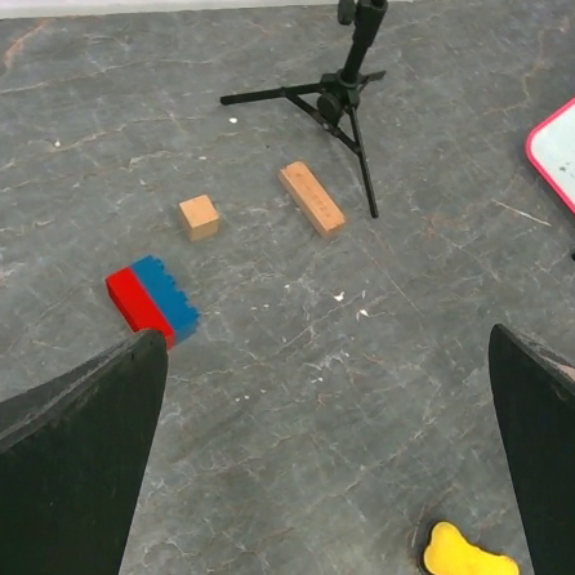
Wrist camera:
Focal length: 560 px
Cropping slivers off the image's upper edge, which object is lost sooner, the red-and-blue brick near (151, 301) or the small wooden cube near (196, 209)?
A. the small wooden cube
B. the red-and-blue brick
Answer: A.
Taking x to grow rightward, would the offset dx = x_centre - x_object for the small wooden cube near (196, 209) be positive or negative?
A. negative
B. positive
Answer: B.
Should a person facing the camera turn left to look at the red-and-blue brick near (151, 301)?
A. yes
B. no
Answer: B.
